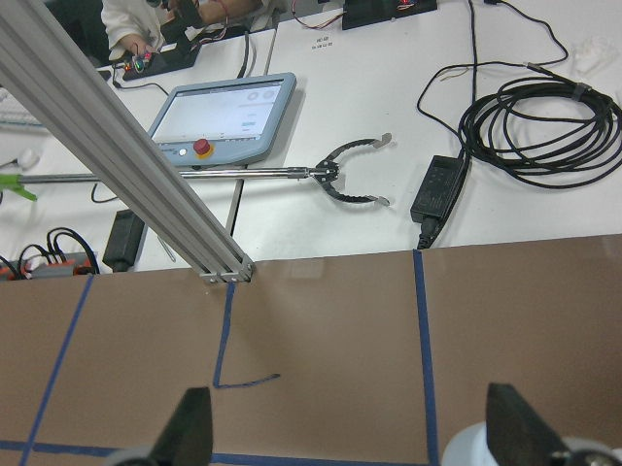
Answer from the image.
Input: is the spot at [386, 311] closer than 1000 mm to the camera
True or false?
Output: True
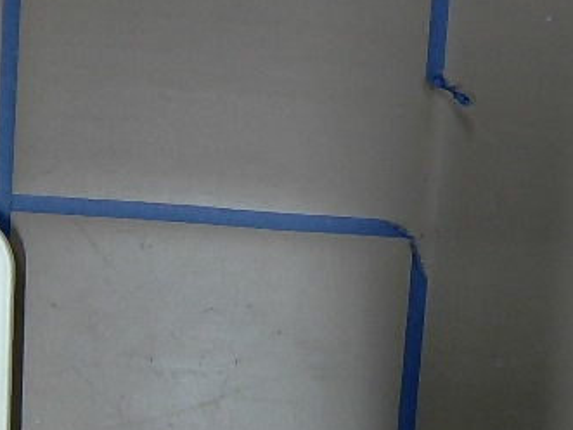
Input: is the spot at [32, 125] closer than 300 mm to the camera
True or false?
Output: False
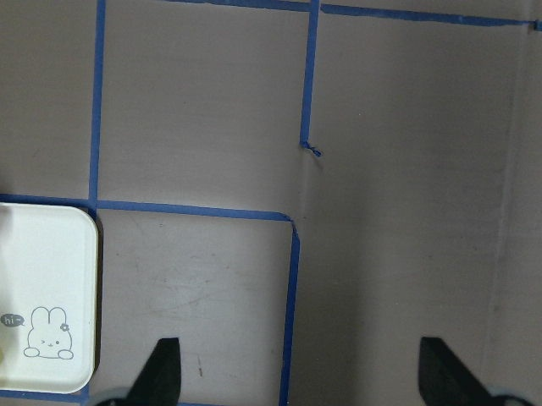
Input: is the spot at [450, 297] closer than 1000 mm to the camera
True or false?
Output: True
